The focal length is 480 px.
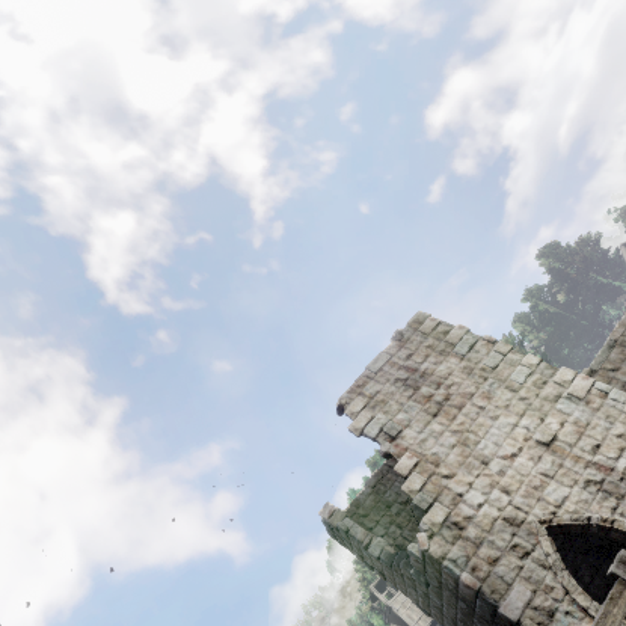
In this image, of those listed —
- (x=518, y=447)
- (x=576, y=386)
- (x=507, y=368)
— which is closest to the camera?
(x=518, y=447)

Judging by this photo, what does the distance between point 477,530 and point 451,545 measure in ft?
2.14

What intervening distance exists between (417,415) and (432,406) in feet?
1.56

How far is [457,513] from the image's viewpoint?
10.6m

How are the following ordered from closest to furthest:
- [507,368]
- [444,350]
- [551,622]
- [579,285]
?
[551,622] → [507,368] → [444,350] → [579,285]

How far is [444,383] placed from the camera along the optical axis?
13101 millimetres

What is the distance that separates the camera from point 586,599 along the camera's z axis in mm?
8976

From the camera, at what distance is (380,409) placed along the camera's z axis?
42.4 feet

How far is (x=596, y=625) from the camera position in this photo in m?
4.96

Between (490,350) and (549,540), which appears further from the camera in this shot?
(490,350)

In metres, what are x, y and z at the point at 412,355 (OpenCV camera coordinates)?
(2.83, 1.31, 14.01)

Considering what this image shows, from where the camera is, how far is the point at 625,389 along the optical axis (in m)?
13.2

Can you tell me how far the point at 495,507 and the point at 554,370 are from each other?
4154 mm

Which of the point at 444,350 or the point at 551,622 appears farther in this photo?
the point at 444,350

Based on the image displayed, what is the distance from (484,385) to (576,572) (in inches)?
265

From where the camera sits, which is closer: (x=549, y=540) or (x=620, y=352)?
(x=549, y=540)

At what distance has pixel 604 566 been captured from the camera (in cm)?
1405

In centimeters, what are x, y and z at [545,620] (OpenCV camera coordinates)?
(436, 583, 886)

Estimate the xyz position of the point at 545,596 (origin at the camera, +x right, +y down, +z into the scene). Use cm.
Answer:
(447, 553, 915)

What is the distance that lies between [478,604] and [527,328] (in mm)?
73399

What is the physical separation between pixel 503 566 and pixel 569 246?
64.6 metres

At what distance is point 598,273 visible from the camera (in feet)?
207

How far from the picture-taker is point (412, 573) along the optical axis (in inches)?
467
